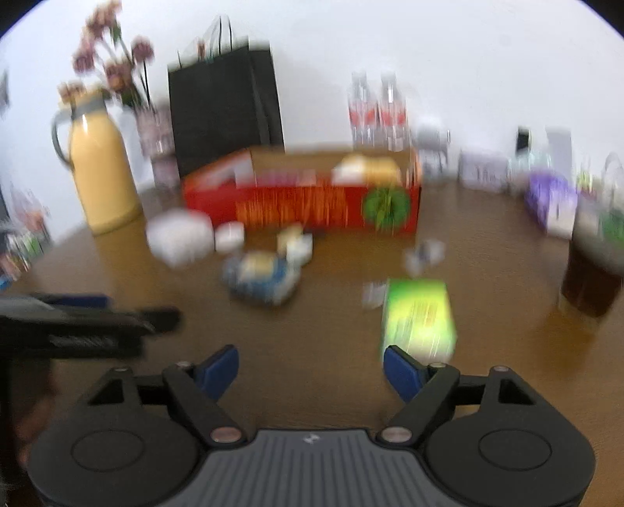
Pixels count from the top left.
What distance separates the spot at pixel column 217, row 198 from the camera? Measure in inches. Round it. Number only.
15

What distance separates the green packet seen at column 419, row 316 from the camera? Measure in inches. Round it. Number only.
8

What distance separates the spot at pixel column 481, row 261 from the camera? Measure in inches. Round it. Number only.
11

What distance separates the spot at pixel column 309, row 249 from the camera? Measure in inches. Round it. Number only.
12

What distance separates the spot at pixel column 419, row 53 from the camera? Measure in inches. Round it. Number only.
18

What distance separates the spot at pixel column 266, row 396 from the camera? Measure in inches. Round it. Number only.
7

